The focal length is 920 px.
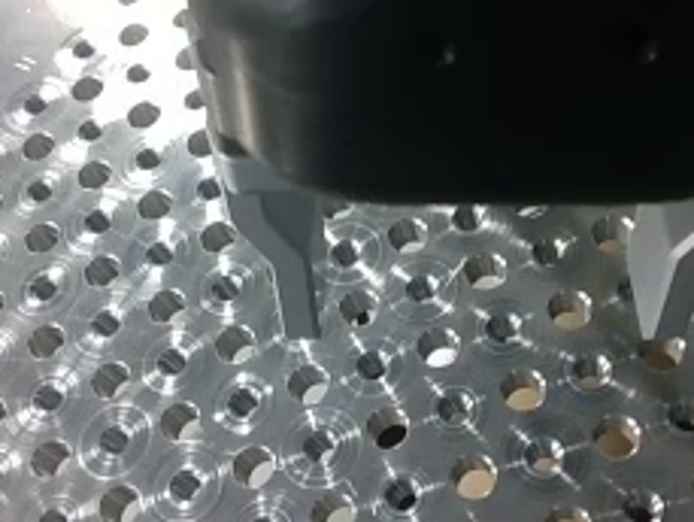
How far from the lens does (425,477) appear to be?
0.572 feet

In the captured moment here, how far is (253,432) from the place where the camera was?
188mm

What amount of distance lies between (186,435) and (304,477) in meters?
0.028

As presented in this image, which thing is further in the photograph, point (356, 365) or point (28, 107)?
point (28, 107)

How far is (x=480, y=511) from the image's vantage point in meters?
0.169

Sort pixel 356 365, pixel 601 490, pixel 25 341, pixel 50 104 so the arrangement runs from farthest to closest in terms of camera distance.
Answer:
1. pixel 50 104
2. pixel 25 341
3. pixel 356 365
4. pixel 601 490

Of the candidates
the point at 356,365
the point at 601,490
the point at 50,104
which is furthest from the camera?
the point at 50,104

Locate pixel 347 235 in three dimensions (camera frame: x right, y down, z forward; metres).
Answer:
(0.000, -0.006, 0.205)

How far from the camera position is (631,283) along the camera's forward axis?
166 mm

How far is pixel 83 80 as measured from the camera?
24.8 cm

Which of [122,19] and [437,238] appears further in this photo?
[122,19]

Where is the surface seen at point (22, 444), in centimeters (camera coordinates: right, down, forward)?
(-6.8, 3.9, 19.9)

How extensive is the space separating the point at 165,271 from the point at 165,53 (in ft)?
0.217

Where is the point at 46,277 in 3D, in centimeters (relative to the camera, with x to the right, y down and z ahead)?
(-6.9, 0.4, 21.9)

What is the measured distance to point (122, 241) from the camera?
0.219 m

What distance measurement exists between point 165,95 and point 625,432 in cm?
14.1

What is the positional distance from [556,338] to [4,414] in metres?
0.120

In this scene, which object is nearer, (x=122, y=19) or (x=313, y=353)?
(x=313, y=353)

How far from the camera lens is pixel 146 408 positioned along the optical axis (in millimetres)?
196

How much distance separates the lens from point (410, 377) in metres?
0.185

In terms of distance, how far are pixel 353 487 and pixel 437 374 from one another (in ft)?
0.091

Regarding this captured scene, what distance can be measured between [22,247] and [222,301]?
0.180ft

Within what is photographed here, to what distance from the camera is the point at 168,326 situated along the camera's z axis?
205mm
